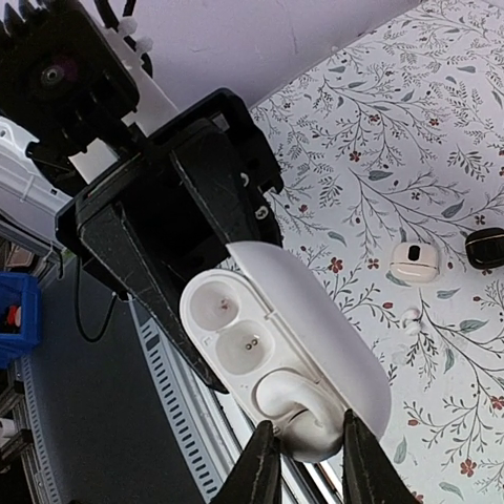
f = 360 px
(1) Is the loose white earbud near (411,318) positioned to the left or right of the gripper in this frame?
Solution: right
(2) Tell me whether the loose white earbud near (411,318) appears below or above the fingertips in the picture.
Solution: above
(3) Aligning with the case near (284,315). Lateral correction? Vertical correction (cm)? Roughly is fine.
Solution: left 1, up 4
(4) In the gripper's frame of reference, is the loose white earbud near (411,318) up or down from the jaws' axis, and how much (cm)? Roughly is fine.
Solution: down 14
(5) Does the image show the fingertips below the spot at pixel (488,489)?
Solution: no
